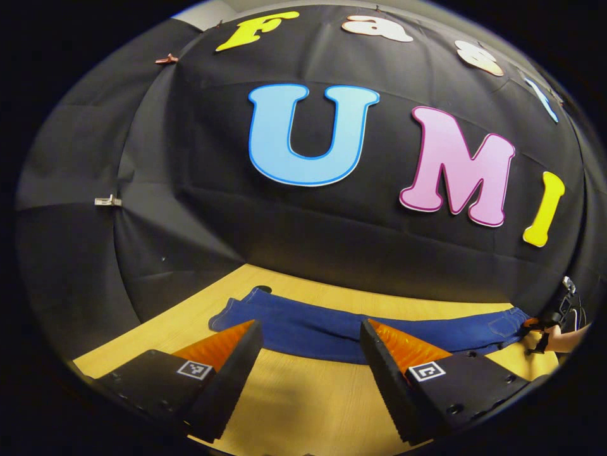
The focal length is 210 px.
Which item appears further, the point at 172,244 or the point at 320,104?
the point at 172,244

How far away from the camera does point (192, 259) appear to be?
0.672 meters

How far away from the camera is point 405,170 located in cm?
42.6

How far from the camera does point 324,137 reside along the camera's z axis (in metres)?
0.445

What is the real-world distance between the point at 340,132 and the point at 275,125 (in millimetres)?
163

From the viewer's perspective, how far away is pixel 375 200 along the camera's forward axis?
0.471 meters

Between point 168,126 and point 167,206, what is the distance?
32.0 centimetres

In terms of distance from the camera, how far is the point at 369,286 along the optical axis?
0.592 metres

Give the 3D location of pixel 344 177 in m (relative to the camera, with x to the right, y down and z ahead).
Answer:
(0.094, -0.137, 0.463)

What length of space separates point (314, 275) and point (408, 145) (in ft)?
1.653

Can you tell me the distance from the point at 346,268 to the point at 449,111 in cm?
59.1

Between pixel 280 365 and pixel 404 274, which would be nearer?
pixel 280 365

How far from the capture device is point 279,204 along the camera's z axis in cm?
53.8

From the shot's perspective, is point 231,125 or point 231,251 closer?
point 231,125

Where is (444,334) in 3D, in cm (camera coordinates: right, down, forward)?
(36.6, 32.1, 37.1)

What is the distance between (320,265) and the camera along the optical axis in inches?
23.67

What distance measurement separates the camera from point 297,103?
428mm

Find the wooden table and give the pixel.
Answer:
(302, 405)
